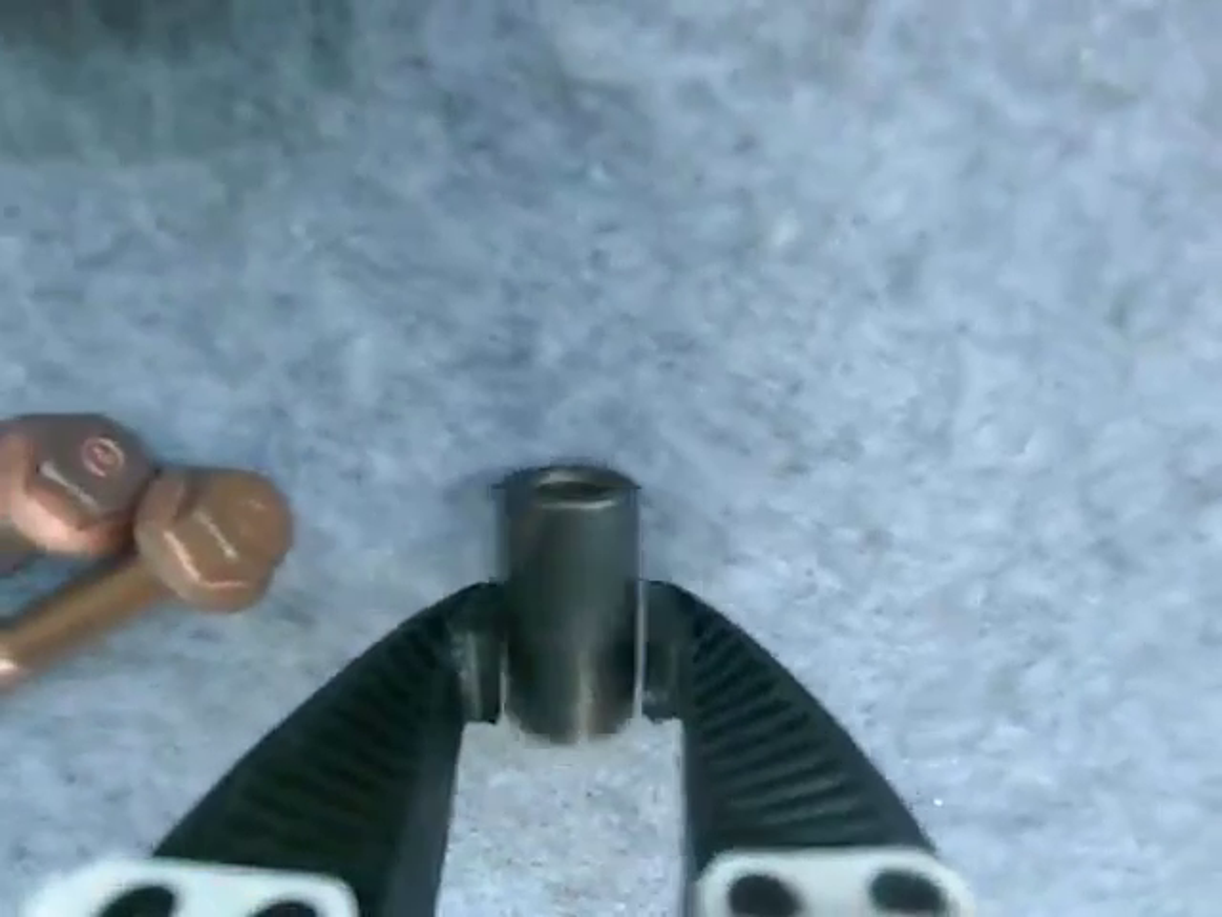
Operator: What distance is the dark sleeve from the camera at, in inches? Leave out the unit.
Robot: 4.1
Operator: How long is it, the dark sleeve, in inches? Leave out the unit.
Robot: 1.4
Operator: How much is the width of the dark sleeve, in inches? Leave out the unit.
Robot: 0.7
